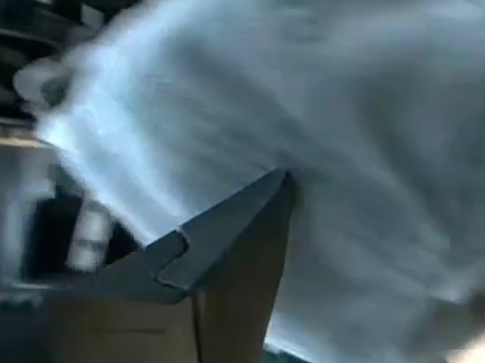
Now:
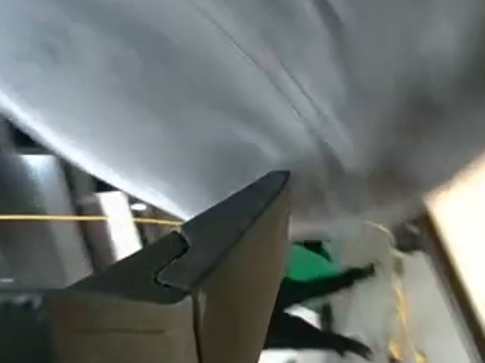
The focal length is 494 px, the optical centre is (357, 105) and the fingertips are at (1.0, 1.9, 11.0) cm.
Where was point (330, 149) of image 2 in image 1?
[433, 296]
